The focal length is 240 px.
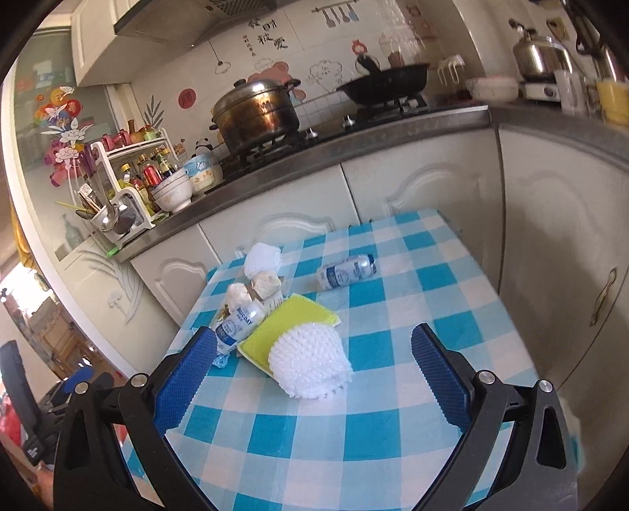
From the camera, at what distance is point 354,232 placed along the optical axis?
1.796 ft

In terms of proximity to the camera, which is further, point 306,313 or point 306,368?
point 306,313

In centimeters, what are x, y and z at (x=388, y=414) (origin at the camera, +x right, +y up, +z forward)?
(7.3, -15.7, 20.3)

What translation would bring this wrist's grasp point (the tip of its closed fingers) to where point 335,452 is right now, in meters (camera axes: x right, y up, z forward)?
(0.018, -0.155, 0.057)

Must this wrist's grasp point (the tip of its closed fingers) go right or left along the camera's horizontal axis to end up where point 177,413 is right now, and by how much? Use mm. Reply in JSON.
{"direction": "left", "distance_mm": 53}

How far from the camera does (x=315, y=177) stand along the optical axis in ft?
1.741

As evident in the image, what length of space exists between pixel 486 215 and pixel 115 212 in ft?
3.527

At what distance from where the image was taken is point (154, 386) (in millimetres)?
63

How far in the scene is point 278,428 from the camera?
22.7 cm

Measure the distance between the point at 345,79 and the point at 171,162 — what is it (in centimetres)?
79.3

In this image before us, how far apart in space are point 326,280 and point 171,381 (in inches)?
12.90

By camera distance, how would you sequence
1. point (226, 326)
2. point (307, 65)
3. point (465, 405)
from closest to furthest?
point (465, 405) < point (226, 326) < point (307, 65)

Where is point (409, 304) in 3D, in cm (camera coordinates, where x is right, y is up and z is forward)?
(13.0, -6.2, 31.9)

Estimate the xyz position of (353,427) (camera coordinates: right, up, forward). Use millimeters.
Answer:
(38, -172, 205)

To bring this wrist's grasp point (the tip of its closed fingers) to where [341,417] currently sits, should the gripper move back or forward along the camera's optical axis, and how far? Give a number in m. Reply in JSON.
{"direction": "forward", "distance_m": 0.090}

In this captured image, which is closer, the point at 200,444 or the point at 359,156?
the point at 200,444

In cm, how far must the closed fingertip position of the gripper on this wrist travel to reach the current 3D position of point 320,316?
20.6

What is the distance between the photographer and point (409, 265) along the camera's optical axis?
387mm

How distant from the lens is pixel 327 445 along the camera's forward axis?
0.195 metres

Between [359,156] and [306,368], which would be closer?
[306,368]

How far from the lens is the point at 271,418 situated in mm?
240

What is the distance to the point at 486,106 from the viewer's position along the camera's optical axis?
367 mm

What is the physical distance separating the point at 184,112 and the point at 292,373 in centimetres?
121.8

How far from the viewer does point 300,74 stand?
0.790 m

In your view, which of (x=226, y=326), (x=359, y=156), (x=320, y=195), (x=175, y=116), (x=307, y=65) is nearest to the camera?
(x=226, y=326)

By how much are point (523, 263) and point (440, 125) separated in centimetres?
41.6

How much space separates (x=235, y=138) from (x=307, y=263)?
45.7cm
